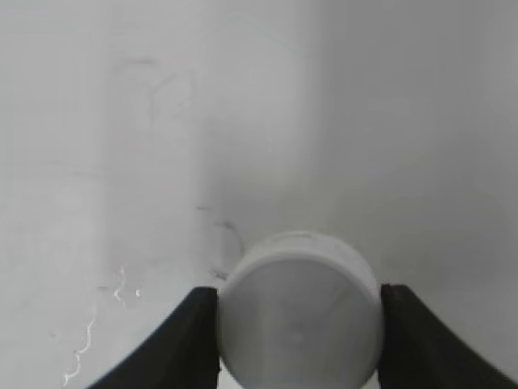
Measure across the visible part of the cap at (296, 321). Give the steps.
Physical span ≈ 3.7 cm
Endpoints: (217, 321), (382, 321)
Span in pixels = 382 - 217 = 165 px
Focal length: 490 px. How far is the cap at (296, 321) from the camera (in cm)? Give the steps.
Distance from the camera = focal length · physical span / span in pixels = 490 · 3.7 / 165 = 11.0 cm
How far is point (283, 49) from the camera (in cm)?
12.5
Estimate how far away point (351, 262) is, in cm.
11.2
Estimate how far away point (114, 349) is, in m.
0.14
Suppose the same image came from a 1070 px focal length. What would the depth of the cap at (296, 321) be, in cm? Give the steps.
Distance from the camera = focal length · physical span / span in pixels = 1070 · 3.7 / 165 = 24.0 cm
